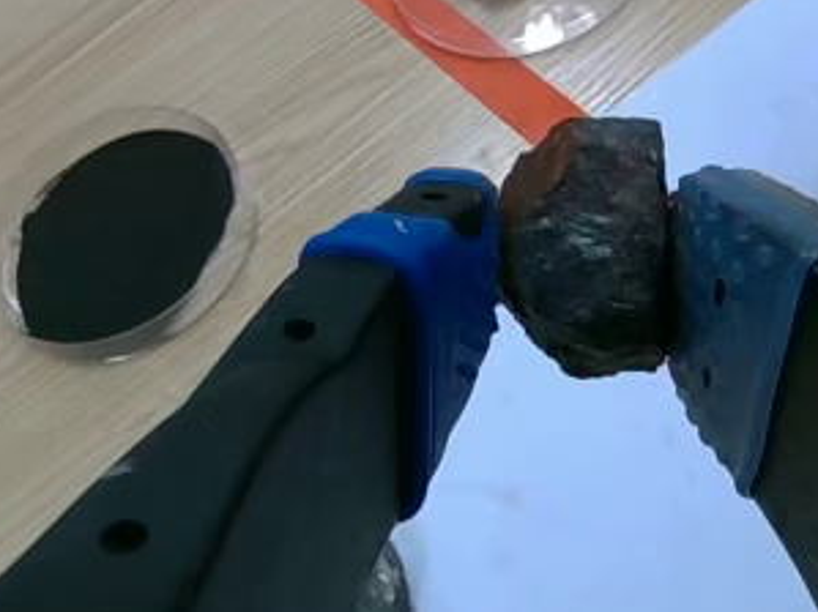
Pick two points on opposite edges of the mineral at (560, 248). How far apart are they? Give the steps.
True size ~ 2.2 cm
Endpoints: (502, 248), (668, 248)
Size in the image = 668 - 502 = 166 px
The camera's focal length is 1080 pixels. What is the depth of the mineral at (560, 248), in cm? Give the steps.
Depth = focal length * true size / size in the image = 1080 * 2.2 / 166 = 14.3 cm
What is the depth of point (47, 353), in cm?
32.5
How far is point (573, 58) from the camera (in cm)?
34.7
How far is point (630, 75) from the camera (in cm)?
33.9
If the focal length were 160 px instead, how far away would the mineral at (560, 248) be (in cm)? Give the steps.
Depth = focal length * true size / size in the image = 160 * 2.2 / 166 = 2.1 cm
